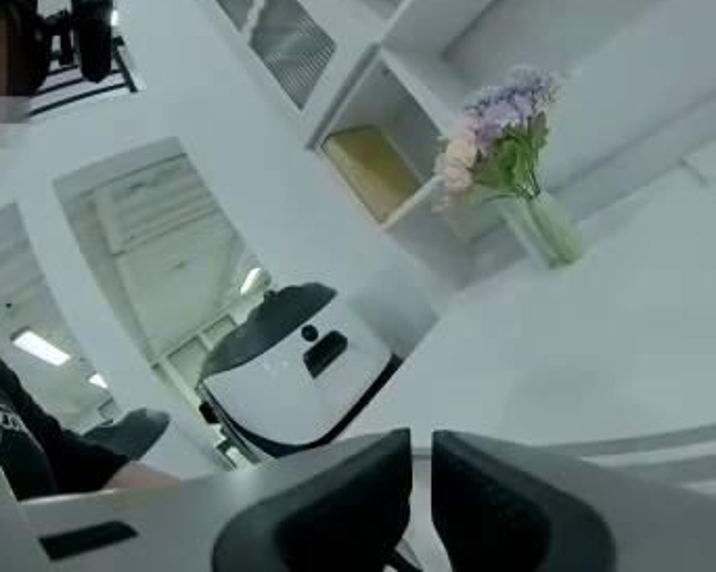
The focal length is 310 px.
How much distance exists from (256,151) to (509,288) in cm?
122.1

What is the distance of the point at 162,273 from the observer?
11.106ft

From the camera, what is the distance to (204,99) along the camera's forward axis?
1.40 metres

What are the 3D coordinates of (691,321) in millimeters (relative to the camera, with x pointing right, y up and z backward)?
(273, -34, -173)

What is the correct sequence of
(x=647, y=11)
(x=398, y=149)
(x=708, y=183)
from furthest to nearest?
(x=398, y=149) > (x=647, y=11) > (x=708, y=183)

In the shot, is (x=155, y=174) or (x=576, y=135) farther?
(x=155, y=174)

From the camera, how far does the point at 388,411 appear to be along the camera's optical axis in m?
0.49

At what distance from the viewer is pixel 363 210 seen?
72.2 cm

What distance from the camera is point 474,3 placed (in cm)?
48.0

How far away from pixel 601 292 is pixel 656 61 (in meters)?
0.52

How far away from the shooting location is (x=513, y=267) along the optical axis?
25.73 inches

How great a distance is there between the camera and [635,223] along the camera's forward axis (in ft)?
1.25

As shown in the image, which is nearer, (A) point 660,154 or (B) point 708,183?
(B) point 708,183

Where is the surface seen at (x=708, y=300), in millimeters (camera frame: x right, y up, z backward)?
(296, -17, -170)

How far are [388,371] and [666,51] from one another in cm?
116.1

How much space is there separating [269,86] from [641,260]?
2.752 ft

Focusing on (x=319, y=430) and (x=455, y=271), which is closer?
(x=455, y=271)

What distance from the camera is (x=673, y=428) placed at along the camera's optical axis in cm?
13.1

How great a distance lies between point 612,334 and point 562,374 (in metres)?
0.07

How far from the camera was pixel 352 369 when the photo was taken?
1.01 metres

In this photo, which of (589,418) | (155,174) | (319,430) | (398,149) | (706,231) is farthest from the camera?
(155,174)

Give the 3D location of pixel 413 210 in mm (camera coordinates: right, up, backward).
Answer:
(118, 165, -667)

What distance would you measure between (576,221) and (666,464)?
0.61 metres
